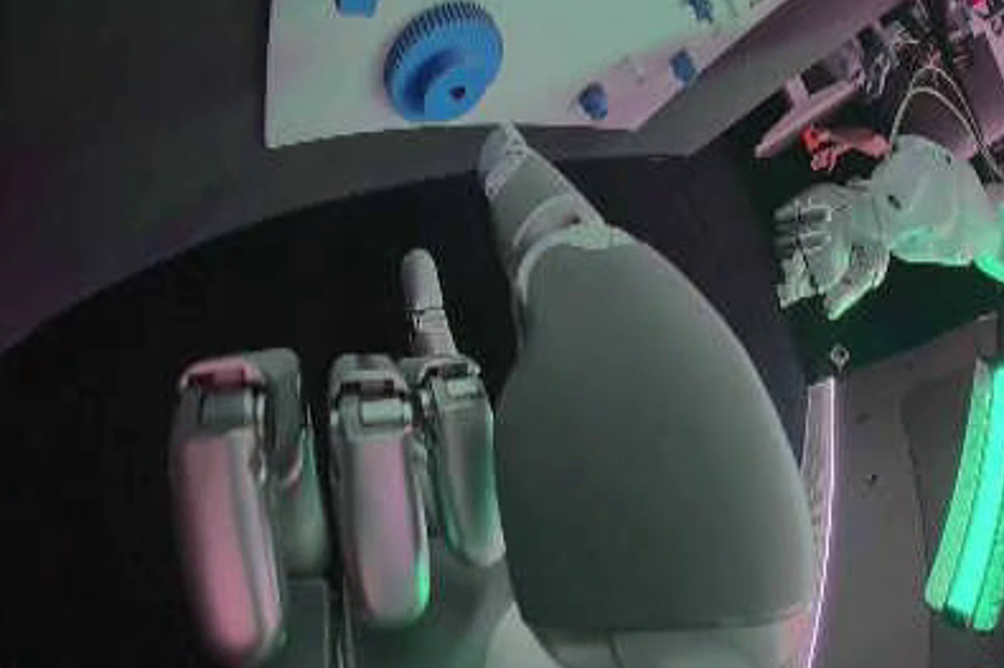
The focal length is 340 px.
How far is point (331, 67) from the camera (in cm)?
12.1
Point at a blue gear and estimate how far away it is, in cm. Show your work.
Pixel: (443, 62)
Opposite edges: (397, 109), (488, 18)
Apparent span = √((488 − 397)² + (109 − 18)²) = 129 px
Actual span ≈ 5.5 cm
Depth = focal length × actual span / apparent span = 340 × 5.5 / 129 = 14.5 cm
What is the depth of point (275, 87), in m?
0.112
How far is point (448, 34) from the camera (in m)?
0.127
